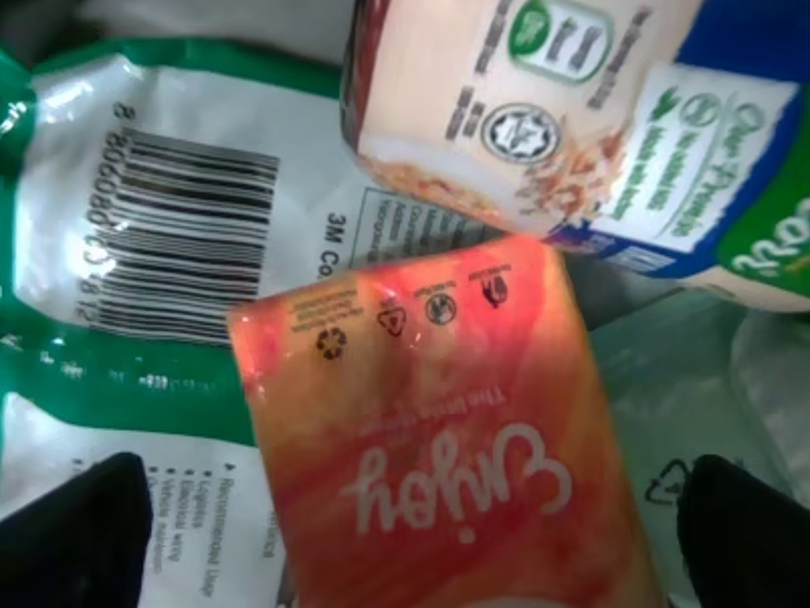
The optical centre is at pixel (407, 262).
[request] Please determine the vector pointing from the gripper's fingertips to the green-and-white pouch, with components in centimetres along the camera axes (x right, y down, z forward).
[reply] [-4.6, -3.7, 2.1]
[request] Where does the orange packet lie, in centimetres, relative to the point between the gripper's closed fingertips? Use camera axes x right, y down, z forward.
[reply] [0.5, -0.8, -0.3]
